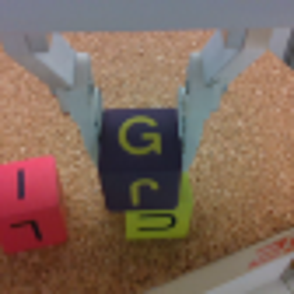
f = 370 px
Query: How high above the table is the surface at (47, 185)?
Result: ~36 millimeters
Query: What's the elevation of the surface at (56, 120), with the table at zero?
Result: ~0 millimeters
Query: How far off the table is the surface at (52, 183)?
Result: ~36 millimeters
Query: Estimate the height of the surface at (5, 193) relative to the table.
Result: ~36 millimeters
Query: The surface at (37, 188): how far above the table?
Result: ~36 millimeters
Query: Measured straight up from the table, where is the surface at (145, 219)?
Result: ~21 millimeters
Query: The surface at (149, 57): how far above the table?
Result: ~0 millimeters
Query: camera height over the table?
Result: ~188 millimeters
